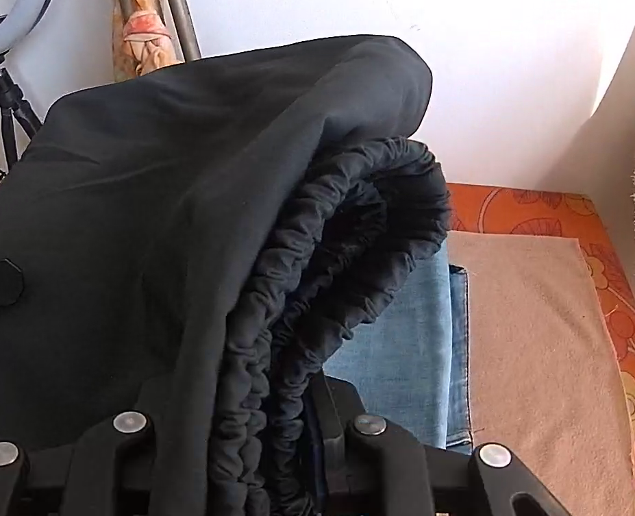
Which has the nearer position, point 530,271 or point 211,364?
point 211,364

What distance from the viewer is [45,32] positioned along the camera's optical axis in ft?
1.203

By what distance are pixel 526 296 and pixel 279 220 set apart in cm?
36.0

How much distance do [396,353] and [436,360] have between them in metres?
0.029

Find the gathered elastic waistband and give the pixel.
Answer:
(307, 278)

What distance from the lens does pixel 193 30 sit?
338 mm

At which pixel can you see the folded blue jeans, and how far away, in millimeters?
(416, 353), 276 millimeters

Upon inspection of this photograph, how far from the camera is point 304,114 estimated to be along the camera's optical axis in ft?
0.284

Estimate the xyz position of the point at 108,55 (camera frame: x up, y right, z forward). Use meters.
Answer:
(0.231, -0.230, 0.398)

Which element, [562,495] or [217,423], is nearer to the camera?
[217,423]

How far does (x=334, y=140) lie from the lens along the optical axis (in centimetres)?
8.9

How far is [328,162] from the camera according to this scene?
8.3 centimetres

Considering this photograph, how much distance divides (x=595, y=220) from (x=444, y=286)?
298 millimetres

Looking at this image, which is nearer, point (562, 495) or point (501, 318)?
point (562, 495)

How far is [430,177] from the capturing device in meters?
0.091

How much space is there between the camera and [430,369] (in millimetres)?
265

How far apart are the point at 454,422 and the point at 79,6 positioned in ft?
1.744

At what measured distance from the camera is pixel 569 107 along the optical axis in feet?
1.324

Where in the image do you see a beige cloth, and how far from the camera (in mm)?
(532, 340), 337 mm

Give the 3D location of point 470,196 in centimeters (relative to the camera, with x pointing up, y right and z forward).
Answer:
(7.0, 18.4, 47.9)
